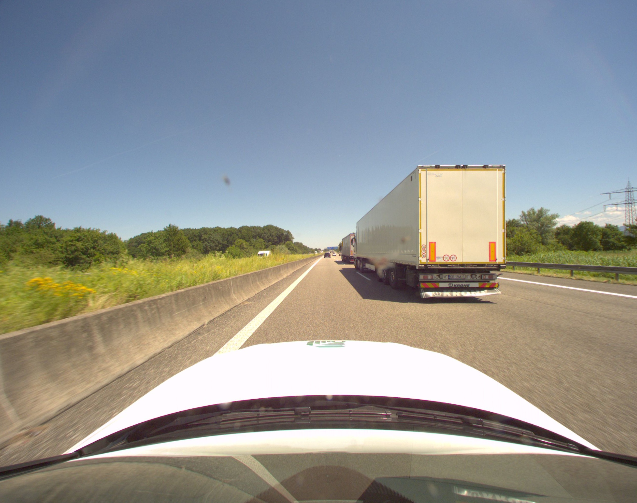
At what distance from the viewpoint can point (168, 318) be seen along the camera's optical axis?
4204mm

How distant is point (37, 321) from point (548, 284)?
51.8 ft

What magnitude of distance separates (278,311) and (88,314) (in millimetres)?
3874

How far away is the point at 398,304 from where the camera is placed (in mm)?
6934

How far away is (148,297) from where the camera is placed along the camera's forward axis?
13.8 ft

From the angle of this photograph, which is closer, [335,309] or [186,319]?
[186,319]

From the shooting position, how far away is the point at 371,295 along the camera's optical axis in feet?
27.6

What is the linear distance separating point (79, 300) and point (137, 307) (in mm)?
645

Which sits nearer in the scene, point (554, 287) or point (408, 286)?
point (408, 286)

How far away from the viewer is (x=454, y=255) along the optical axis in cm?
583

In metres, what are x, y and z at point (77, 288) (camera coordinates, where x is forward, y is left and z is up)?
(3.08, 3.18, -0.49)

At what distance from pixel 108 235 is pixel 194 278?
5863 centimetres

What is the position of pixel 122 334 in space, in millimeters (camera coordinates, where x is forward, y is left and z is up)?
(3293, 2777, -1148)

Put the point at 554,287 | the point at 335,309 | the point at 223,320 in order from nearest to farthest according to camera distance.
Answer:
the point at 223,320 < the point at 335,309 < the point at 554,287

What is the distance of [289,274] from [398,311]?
11.5 meters

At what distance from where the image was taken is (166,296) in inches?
169

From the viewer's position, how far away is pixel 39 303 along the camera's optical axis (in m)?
3.13

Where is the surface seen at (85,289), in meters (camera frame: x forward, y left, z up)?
(3.14, 3.13, -0.52)

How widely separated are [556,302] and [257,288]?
9.64 m

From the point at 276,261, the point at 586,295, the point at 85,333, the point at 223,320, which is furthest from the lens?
the point at 276,261

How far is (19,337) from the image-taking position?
220 cm

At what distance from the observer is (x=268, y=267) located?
12.7 meters

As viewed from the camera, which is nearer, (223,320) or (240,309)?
(223,320)
